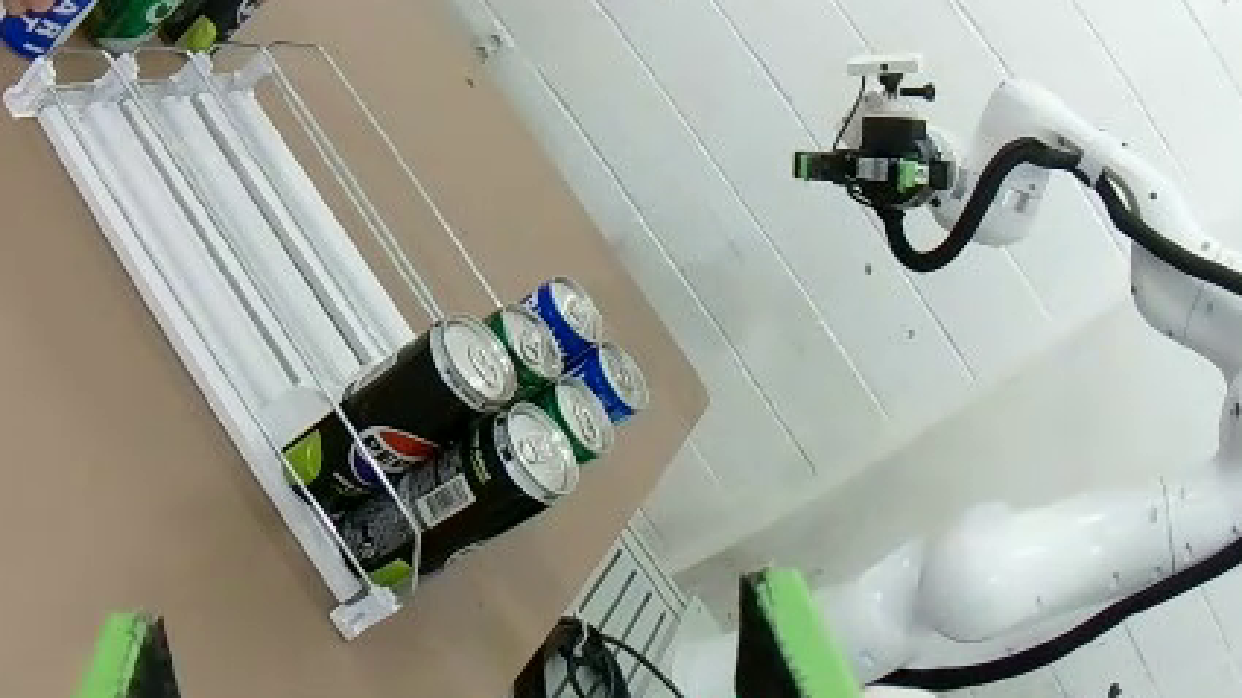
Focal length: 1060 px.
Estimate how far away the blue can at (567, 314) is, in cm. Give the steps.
Actual size ≈ 5.2 cm
Opposite edges: (544, 283), (593, 349)
Size in pixels = √((593 − 544)² + (349 − 283)²) = 82 px
Depth = focal length × actual size / size in pixels = 1060 × 5.2 / 82 = 67.2 cm
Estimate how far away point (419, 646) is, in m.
0.606
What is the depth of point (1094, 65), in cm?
176.0
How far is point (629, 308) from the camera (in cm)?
115.0
